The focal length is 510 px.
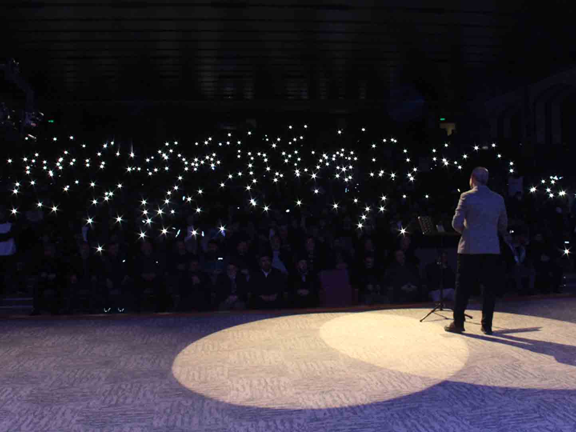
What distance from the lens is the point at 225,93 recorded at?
15115 millimetres

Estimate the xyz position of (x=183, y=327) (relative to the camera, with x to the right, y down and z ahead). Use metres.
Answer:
(-0.97, 1.03, 4.77)

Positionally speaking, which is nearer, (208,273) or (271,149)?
(208,273)

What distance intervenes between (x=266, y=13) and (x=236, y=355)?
22.4 feet

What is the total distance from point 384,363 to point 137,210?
6799mm

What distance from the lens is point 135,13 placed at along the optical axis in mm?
8846

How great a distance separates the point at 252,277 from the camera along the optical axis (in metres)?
6.42

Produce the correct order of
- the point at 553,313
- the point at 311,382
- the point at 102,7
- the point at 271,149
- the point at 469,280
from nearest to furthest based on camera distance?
1. the point at 311,382
2. the point at 469,280
3. the point at 553,313
4. the point at 102,7
5. the point at 271,149

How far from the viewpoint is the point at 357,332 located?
4.30m

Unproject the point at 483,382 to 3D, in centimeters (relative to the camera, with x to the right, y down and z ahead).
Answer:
(113, 96, 287)

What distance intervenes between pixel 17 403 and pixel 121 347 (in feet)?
4.03

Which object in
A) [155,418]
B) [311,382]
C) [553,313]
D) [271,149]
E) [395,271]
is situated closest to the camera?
[155,418]

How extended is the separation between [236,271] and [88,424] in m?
4.20

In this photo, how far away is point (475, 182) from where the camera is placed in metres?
4.06

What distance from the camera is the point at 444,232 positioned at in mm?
4283

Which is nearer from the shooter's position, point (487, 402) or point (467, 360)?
point (487, 402)

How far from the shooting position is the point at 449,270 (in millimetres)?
6700

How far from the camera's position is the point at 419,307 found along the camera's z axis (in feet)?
18.1

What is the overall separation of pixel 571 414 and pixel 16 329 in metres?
4.65

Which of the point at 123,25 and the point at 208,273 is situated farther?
the point at 123,25

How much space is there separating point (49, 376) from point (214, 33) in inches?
314

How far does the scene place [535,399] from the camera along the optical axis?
257 cm

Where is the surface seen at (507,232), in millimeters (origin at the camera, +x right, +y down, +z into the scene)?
(3482, 256, 7819)
